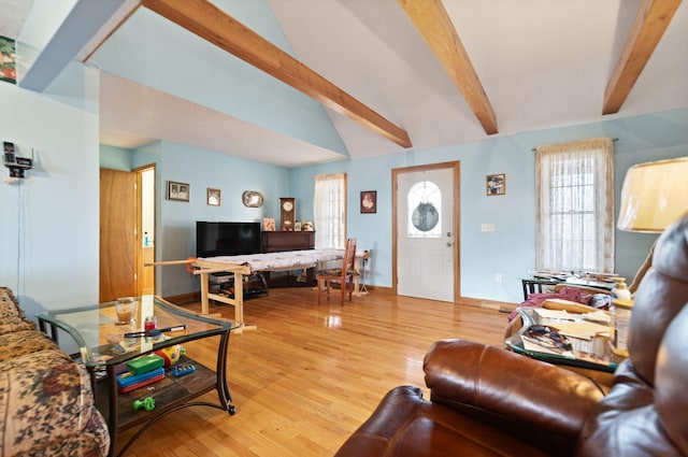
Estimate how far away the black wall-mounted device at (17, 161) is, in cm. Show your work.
Opposite edges: (12, 142), (12, 178)
Actual size: about 25.4 cm
Apparent size = 178 - 142 = 36 px
Focal length: about 280 px
Depth = focal length * actual size / apparent size = 280 * 25.4 / 36 = 197.6 cm
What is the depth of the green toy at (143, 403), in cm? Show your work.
Opposite edges: (132, 406), (155, 403)
Actual size: about 11.8 cm
Apparent size = sqrt((155 - 132)^2 + (406 - 403)^2) = 23 px
Depth = focal length * actual size / apparent size = 280 * 11.8 / 23 = 143.7 cm
